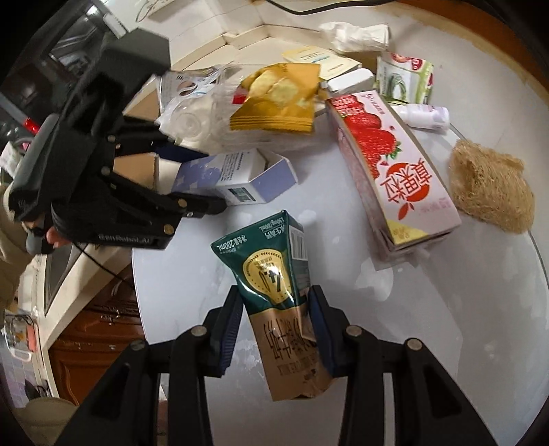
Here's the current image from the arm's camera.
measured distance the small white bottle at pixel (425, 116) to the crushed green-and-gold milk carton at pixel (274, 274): 204 mm
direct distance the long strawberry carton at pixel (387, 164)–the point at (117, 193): 166 mm
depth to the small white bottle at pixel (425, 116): 142 mm
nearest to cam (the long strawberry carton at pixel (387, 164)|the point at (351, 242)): The long strawberry carton at pixel (387, 164)
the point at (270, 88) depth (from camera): 132 mm
